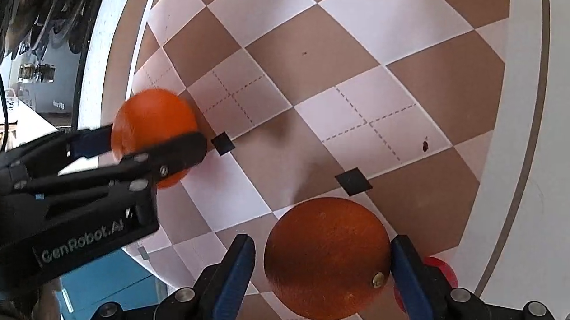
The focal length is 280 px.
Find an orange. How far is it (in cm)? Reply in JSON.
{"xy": [326, 262], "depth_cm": 10.2}
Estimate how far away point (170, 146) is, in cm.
12.5
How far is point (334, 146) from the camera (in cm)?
14.1
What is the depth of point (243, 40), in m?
0.151
